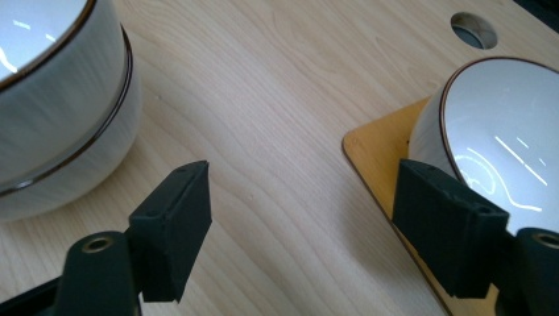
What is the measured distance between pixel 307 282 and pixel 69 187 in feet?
0.411

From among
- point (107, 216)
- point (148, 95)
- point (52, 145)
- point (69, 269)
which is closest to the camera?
point (69, 269)

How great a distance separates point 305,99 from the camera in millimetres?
210

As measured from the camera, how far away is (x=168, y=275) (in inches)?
2.67

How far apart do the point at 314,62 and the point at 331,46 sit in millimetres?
25

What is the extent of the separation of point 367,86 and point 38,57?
0.661 feet

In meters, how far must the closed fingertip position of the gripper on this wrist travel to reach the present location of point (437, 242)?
0.051

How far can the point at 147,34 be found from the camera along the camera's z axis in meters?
0.210

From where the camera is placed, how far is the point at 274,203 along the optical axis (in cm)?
17.5

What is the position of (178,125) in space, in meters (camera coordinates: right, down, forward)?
(-0.065, -0.021, 0.185)

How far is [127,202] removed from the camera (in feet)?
0.531

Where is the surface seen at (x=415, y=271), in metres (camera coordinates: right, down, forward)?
(0.083, 0.069, 0.172)

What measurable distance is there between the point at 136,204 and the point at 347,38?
0.674ft

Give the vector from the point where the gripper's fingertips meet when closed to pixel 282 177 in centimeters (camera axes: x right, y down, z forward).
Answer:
(-0.6, 0.6, 7.1)

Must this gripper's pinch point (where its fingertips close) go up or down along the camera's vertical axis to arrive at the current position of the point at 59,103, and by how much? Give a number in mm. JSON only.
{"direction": "up", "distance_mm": 24}

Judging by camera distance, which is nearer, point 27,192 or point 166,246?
point 166,246

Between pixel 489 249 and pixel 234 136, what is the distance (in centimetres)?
14.9

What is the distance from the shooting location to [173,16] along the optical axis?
0.724 ft

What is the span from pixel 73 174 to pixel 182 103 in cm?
9.3

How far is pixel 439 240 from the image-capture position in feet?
0.253

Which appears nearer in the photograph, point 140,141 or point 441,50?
point 140,141

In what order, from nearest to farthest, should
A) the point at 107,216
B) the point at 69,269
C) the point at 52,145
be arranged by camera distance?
the point at 69,269 → the point at 52,145 → the point at 107,216

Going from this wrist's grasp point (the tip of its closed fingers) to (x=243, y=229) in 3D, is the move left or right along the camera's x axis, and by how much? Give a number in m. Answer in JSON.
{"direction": "left", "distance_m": 0.030}

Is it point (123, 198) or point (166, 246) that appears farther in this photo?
point (123, 198)

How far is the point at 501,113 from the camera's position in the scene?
0.182 meters

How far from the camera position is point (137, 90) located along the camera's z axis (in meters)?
0.136

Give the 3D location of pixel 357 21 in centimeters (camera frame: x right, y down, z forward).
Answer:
(7.0, -12.1, 25.4)
